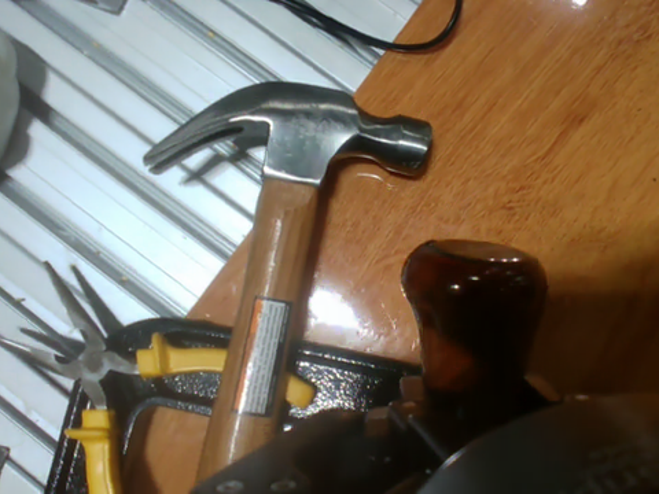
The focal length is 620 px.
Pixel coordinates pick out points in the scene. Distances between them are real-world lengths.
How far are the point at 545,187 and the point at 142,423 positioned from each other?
25.0cm

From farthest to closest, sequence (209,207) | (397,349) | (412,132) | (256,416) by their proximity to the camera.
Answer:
1. (209,207)
2. (397,349)
3. (412,132)
4. (256,416)

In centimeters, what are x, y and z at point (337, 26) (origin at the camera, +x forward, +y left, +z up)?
(35.4, -0.4, 12.5)

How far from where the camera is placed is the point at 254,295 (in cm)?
29.7

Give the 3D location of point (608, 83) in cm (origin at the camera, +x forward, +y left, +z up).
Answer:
(33.6, -15.4, 9.1)

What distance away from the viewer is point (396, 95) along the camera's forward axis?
34.7 cm

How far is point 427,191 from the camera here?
0.339 meters

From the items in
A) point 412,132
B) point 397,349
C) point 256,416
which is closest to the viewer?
point 256,416

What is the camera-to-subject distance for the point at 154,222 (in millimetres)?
353

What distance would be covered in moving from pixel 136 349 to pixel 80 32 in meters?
0.187

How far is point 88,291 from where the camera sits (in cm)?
35.2

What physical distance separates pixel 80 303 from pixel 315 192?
138mm

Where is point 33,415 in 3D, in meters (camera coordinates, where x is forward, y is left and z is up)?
(0.347, 0.160, -0.091)

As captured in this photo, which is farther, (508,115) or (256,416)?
(508,115)

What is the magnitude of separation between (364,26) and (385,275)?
142 millimetres

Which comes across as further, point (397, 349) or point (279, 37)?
point (279, 37)

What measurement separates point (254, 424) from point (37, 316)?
14.8 centimetres

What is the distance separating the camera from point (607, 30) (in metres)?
0.340

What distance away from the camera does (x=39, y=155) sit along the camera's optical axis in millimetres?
363

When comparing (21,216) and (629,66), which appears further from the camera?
(21,216)

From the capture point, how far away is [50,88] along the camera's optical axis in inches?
14.45

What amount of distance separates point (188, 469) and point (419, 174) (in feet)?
0.657

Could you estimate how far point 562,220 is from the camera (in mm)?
330
